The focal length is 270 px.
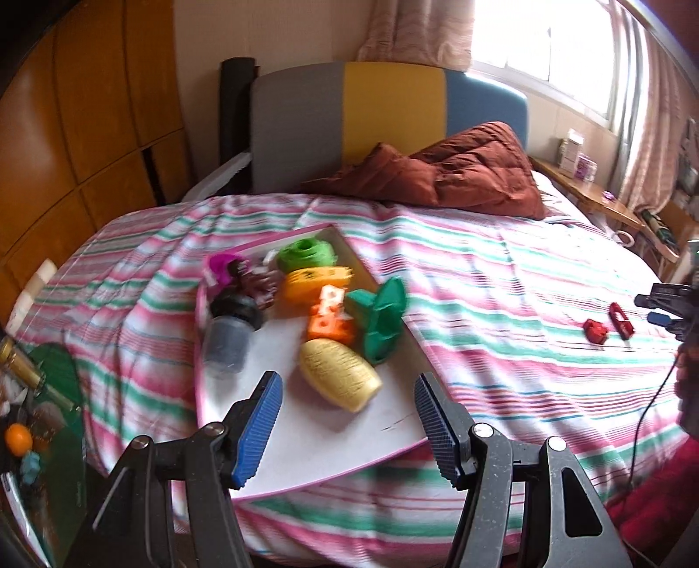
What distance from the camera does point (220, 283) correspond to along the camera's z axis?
0.281 m

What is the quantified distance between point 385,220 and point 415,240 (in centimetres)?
8.2

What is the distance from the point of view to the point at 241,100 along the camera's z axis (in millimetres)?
813

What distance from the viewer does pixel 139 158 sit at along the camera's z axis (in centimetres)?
76.3

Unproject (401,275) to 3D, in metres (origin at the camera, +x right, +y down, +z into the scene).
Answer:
(0.066, -0.036, 0.324)

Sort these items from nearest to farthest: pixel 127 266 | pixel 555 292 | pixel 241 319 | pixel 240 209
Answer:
1. pixel 241 319
2. pixel 555 292
3. pixel 127 266
4. pixel 240 209

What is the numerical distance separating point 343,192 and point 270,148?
0.656 m

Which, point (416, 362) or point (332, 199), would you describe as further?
point (332, 199)

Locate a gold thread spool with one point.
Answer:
[339,374]

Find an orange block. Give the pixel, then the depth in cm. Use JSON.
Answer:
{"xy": [330, 321], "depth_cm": 24.7}

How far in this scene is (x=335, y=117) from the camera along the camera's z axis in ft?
2.670

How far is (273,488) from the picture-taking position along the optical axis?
0.531ft

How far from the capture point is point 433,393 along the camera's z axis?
0.096 metres

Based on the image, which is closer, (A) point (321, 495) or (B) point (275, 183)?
(A) point (321, 495)

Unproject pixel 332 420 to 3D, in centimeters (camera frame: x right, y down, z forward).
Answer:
(-1.2, 9.3, 20.2)

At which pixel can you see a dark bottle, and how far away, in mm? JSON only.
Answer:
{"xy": [230, 332], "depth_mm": 215}

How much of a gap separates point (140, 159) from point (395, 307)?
4.106 feet

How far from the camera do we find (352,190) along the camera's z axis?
0.466 metres

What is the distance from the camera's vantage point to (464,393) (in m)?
0.211

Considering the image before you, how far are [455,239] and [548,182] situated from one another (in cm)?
58.4

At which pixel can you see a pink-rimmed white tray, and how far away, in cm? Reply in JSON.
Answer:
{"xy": [332, 441], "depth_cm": 19.0}
